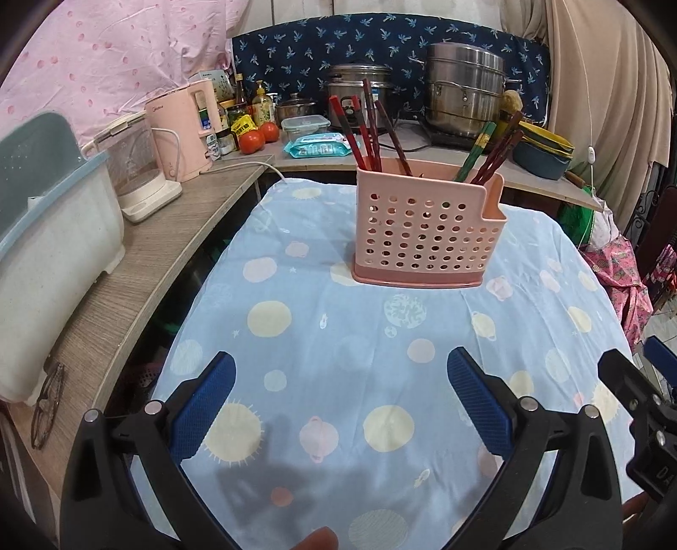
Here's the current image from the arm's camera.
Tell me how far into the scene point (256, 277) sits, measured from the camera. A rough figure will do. 34 cm
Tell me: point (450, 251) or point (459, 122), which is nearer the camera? Point (450, 251)
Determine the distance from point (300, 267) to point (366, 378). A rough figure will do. 17 cm
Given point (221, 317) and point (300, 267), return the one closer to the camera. Point (221, 317)
